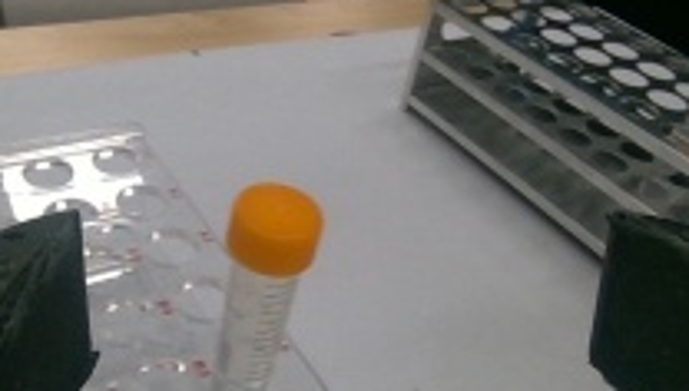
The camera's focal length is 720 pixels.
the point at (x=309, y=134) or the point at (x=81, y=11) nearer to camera point at (x=309, y=134)
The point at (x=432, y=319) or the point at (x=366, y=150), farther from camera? point at (x=366, y=150)
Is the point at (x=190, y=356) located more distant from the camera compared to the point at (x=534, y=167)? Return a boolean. False
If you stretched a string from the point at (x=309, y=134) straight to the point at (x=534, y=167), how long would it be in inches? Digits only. 5
